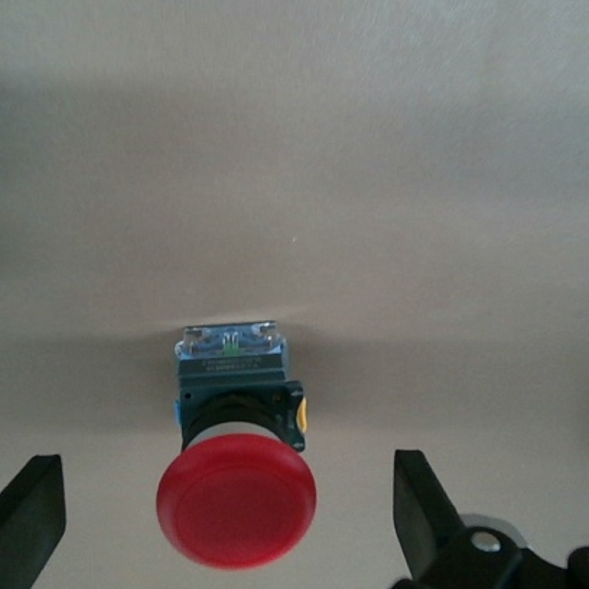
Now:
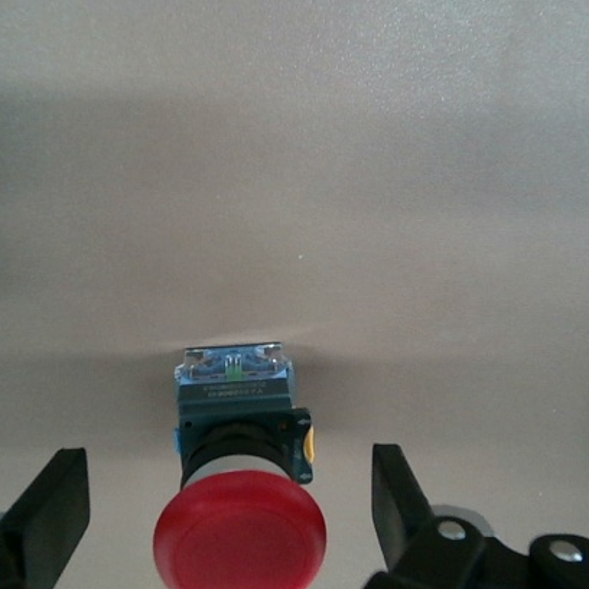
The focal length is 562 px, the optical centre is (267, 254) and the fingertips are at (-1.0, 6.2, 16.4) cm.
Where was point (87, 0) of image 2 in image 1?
out of view
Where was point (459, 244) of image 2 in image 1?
[446, 227]
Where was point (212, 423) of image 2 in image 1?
[210, 395]
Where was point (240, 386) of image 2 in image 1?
[237, 360]
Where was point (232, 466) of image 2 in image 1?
[229, 431]
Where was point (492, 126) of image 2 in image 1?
[477, 114]
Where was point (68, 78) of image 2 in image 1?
[72, 69]
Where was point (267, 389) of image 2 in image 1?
[262, 363]
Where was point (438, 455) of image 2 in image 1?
[426, 429]
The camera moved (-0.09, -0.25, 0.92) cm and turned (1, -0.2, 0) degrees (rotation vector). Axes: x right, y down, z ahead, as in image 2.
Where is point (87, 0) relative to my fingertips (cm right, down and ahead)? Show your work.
Match in image 1: out of view, so can't triangulate
Depth ≈ 15.6 cm
Right of the camera = (x − centre x) × depth ÷ focal length = (87 − 267) × 15.6 ÷ 562 = -5.0 cm
Down from the camera = (y − centre y) × depth ÷ focal length = (0 − 254) × 15.6 ÷ 562 = -7.1 cm
Offset = (right, down, depth) − fingertips = (-5.0, -7.1, 15.6) − (-1.0, 6.2, 16.4) = (-4.0, -13.3, -0.8) cm
Would closing now pinch that exact spot? no
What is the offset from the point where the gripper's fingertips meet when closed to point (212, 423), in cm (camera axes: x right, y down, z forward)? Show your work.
Match in image 1: (210, 395)
Lens distortion: small
Corrected for the turn = (210, 395) rotated by (-1, 0.2, 0) degrees = (212, 405)
Shift in y = 405 − 423 = -18 px
Pixels from centre = 405 − 254 = 151 px
Depth = (focal length × move down − pixels from centre × move ahead) ÷ shift = (562 × (-0.25) − 151 × 0.92) ÷ (-18) = (-140.5 − 138.92) ÷ (-18) = -279.42 ÷ (-18) = 15.5 cm
Right of the camera = (x − centre x) × depth ÷ focal length = (212 − 267) × 15.5 ÷ 562 = -1.5 cm
Down from the camera = (y − centre y) × depth ÷ focal length = (423 − 254) × 15.5 ÷ 562 = 4.7 cm
Offset = (right, down, depth) − fingertips = (-1.5, 4.7, 15.5) − (-1.0, 6.2, 16.4) = (-0.5, -1.5, -0.9) cm
Would closing now pinch that exact spot? maybe
